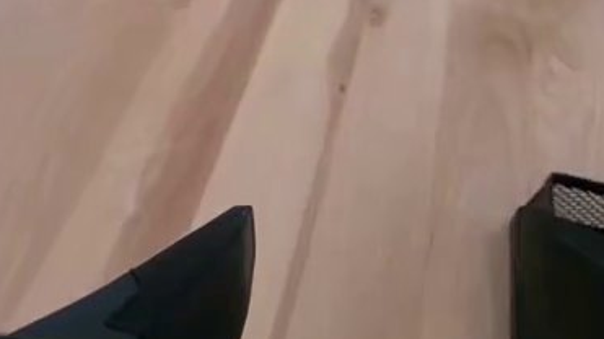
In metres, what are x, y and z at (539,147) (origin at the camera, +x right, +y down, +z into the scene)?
(0.113, -0.010, 0.243)

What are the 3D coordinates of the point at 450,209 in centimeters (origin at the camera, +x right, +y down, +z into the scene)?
(6.3, 1.7, 22.2)

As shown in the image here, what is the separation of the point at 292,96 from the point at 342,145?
0.035 metres

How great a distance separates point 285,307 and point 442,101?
12.5 centimetres

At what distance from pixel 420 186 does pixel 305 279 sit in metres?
0.065

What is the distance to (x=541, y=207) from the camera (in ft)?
0.670

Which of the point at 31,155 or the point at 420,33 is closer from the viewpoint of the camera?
the point at 31,155

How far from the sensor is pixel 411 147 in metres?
0.238

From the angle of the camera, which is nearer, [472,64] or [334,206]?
[334,206]

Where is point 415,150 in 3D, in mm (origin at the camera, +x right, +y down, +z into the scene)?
(52, -9, 237)

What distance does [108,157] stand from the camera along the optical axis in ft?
0.737

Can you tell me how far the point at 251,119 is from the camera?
0.240 meters

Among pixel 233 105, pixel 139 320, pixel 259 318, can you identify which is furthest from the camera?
pixel 233 105

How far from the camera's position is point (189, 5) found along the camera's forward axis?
10.88 inches

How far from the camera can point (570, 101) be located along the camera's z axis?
25.9cm

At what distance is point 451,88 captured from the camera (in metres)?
0.258

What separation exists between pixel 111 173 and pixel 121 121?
0.027 metres

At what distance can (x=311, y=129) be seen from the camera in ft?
0.784

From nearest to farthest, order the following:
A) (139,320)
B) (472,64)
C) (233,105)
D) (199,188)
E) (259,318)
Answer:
(139,320)
(259,318)
(199,188)
(233,105)
(472,64)

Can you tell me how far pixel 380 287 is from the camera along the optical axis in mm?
202

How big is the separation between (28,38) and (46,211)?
0.319 ft

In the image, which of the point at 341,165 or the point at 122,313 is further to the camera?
the point at 341,165

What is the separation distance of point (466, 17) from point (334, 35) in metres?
0.079
